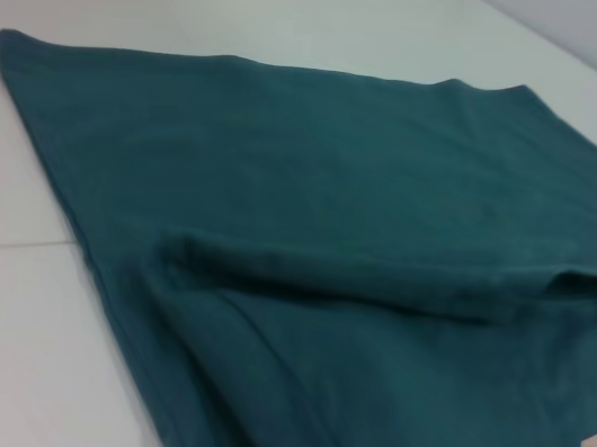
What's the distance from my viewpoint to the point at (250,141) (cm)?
45.6 centimetres.
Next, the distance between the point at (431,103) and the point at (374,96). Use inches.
2.4 inches.
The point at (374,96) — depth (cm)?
59.1 centimetres.
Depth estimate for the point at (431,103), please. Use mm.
620 millimetres.
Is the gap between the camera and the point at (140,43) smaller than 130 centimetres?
Yes.
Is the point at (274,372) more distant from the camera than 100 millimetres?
Yes.
